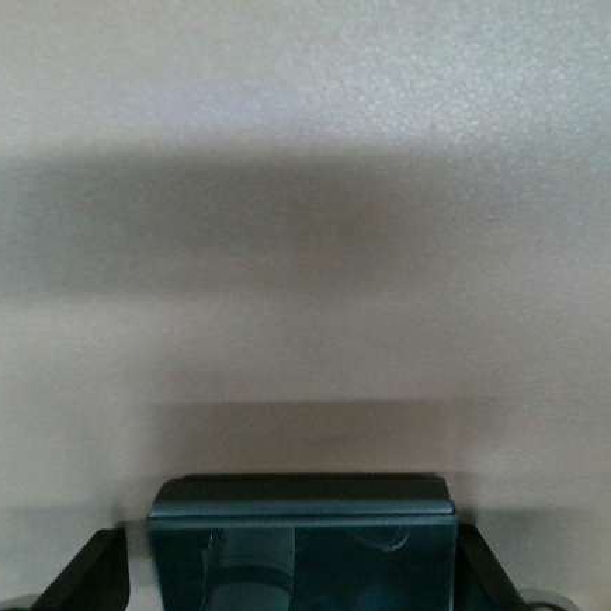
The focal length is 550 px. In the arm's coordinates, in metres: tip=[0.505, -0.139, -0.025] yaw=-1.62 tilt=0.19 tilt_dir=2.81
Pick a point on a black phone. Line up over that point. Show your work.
Black phone: pixel (299, 575)
Where the gripper would land: (287, 537)
Error right in the picture ≈ 0.007 m
Error up in the picture ≈ 0.015 m, ignoring height (the point only appears below the landing spot because of the viewpoint)
Picture right, in the arm's axes = (cos(yaw), sin(yaw)) = (cos(-1.62), sin(-1.62)) = (-0.049, -0.999)
Picture up, in the arm's axes = (-sin(yaw), cos(yaw)) = (0.999, -0.049)
Move = error right × picture right + error up × picture up = 0.007 × (-0.049, -0.999) + 0.015 × (0.999, -0.049) = (0.015, -0.008) m
Goal = tip + move = (0.505, -0.139) + (0.015, -0.008) = (0.520, -0.147) m
Distance to move = √(0.015² + (-0.008)²) = 0.017 m
Lined up before the move (within 0.02 m)? 0.017 < 0.02, so yes
